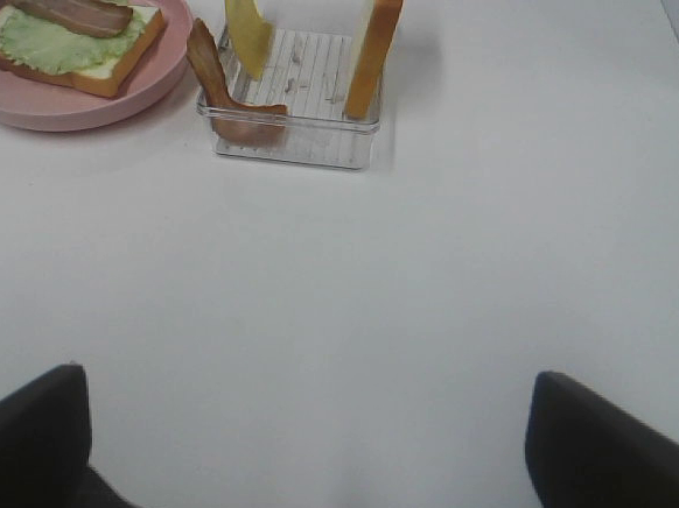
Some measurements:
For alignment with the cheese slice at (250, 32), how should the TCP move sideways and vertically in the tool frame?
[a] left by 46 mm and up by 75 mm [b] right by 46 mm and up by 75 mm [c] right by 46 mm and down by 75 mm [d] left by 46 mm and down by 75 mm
a

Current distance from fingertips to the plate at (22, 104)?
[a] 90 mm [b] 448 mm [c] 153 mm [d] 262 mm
b

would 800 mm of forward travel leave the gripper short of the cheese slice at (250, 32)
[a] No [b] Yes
a

